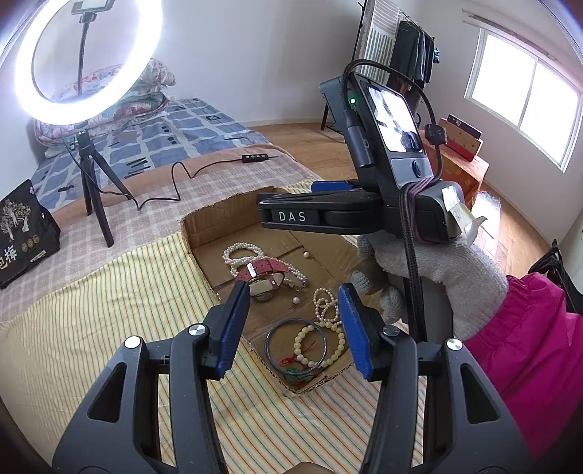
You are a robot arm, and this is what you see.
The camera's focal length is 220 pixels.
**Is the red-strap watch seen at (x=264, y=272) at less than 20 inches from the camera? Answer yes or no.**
yes

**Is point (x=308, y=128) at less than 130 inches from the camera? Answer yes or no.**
yes

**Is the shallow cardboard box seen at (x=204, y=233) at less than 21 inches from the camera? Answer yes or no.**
yes

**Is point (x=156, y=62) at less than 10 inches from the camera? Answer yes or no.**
no

